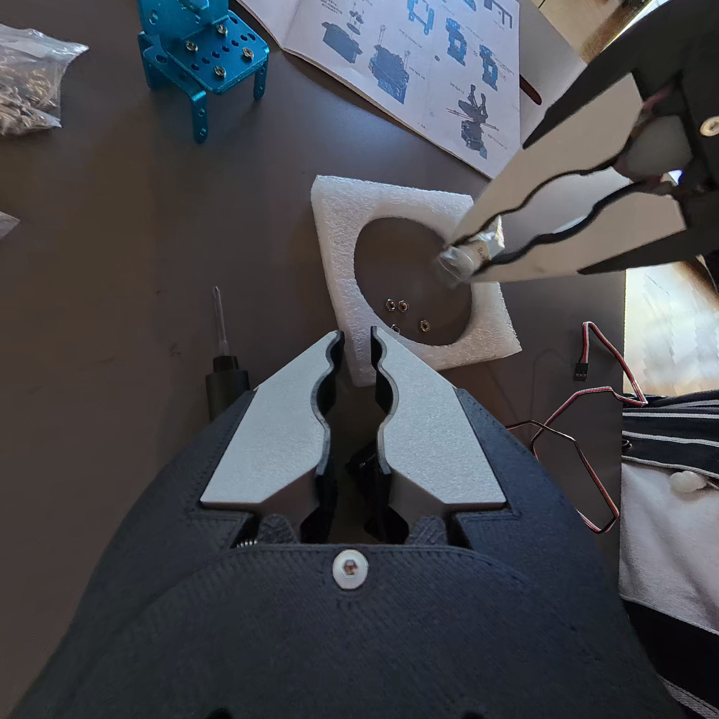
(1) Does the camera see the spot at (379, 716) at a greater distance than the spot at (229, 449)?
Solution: No
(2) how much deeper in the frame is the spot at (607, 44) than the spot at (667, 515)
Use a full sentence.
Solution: The spot at (607, 44) is more remote from the camera than the spot at (667, 515) by 2.000 m.
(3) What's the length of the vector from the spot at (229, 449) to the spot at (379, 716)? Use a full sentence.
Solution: Measured in 3D, the distance from the spot at (229, 449) to the spot at (379, 716) is 0.056 m.
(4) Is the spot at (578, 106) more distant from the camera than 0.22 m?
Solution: No
